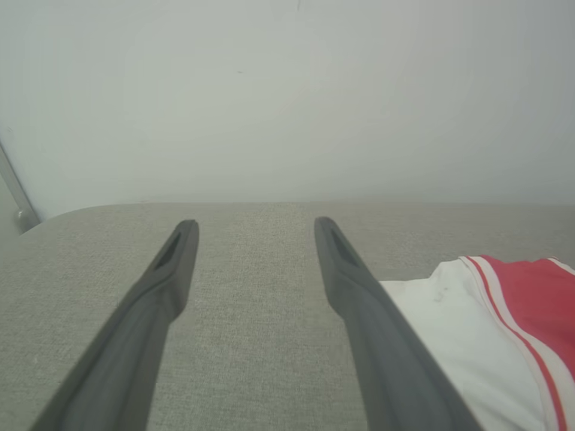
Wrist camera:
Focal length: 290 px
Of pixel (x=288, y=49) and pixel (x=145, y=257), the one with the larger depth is pixel (x=288, y=49).
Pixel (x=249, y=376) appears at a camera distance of 19 centimeters.
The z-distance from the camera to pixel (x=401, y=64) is 48 centimeters.
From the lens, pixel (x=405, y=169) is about 57 centimeters away.
